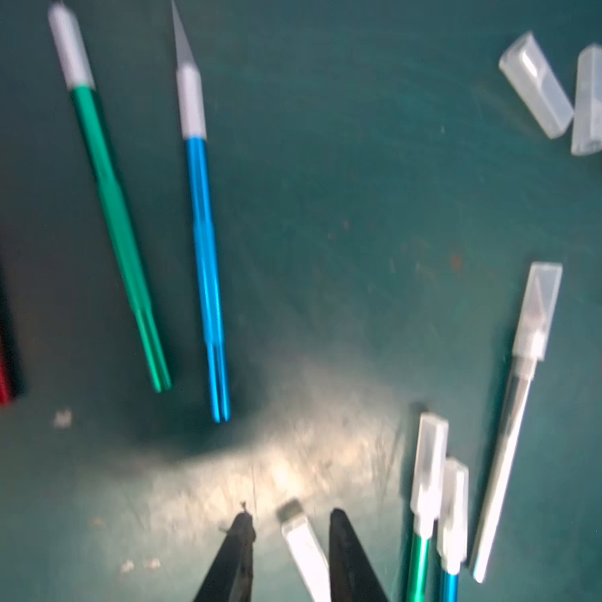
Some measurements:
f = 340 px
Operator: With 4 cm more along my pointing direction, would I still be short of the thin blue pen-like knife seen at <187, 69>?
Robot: yep
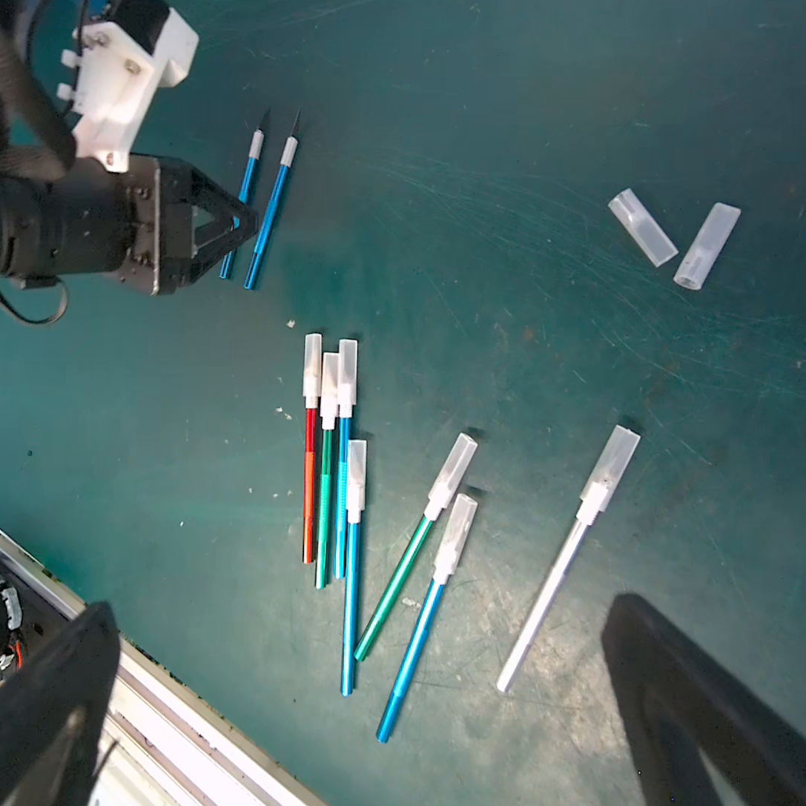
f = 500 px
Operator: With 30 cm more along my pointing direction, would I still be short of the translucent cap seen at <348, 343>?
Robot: nope
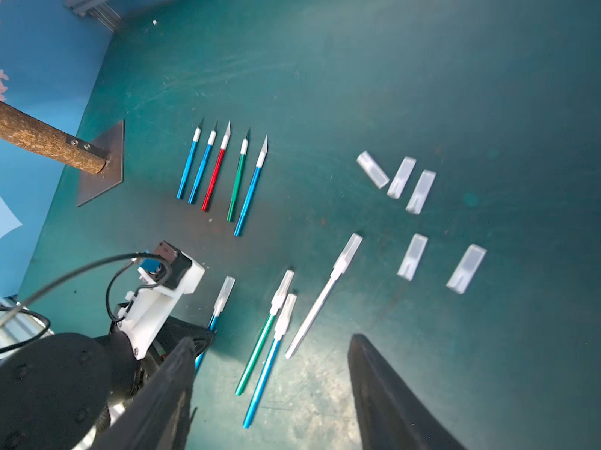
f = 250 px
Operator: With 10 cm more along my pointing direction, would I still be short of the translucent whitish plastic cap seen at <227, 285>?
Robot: yep
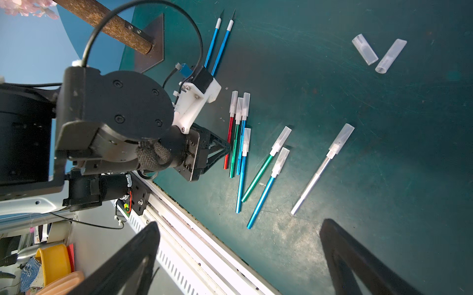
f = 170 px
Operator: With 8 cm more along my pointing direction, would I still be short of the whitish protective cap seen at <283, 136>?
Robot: yep
